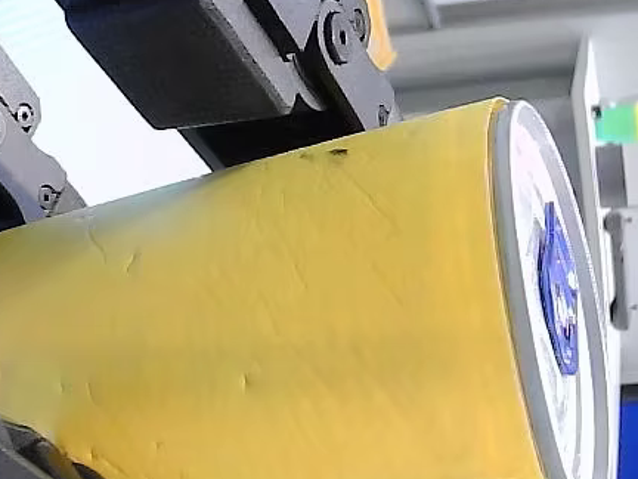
pixel [610, 203] range from camera:
5.1 feet
pixel [582, 182] z distance from camera:
4.9 feet
lens-to-pixel [582, 33] distance:
7.0 feet
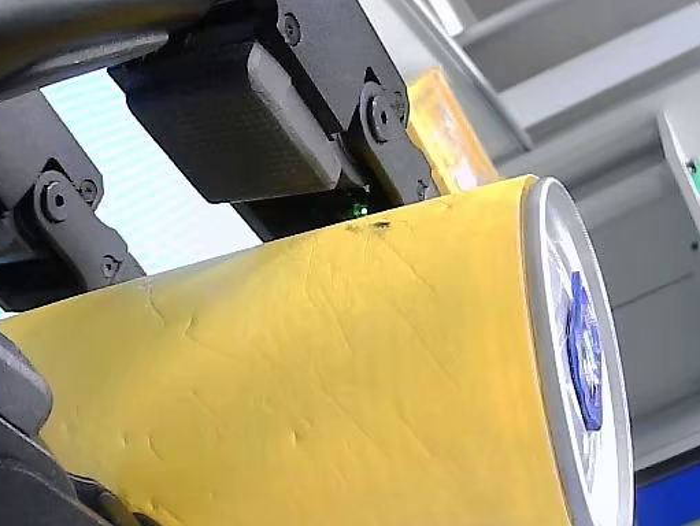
pixel [662, 0] range from camera:
7.3 feet
pixel [637, 392] z distance from camera:
7.3 feet
lens-to-pixel [677, 478] distance:
7.3 feet
